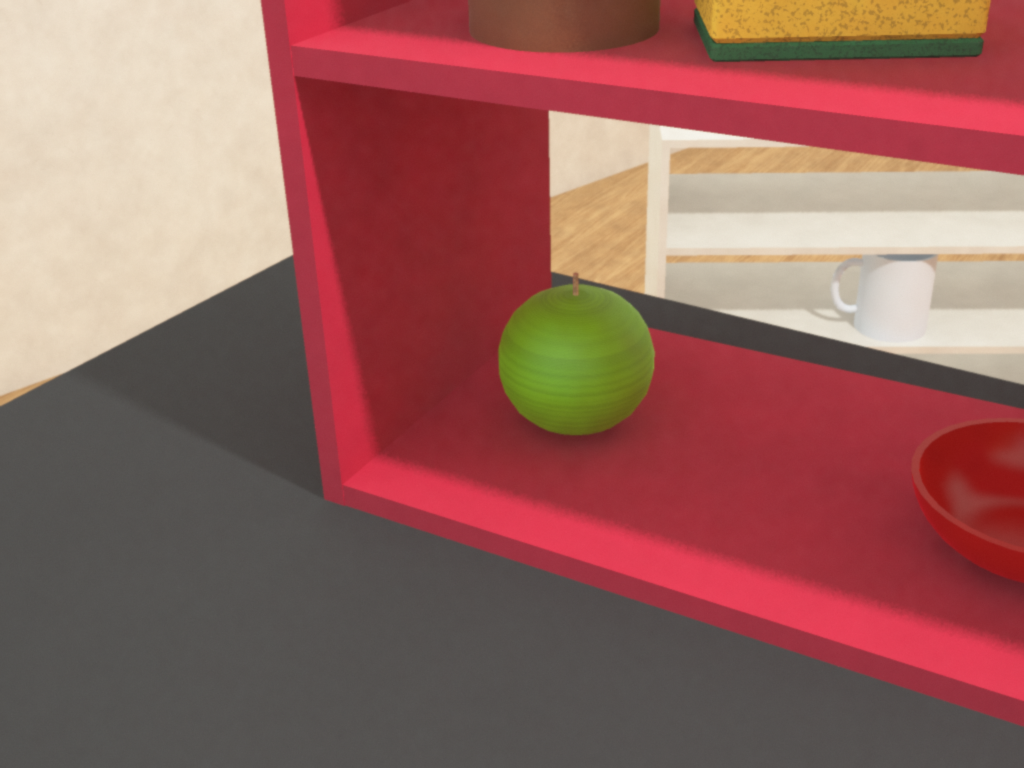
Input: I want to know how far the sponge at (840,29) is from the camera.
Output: 39.1 centimetres
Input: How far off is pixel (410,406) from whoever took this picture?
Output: 56.7 centimetres
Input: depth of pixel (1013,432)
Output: 50.4 centimetres
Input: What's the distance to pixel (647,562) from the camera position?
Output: 47.7 centimetres
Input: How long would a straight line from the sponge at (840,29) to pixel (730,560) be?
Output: 20.5 centimetres
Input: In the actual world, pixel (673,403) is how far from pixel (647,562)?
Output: 12.5 centimetres
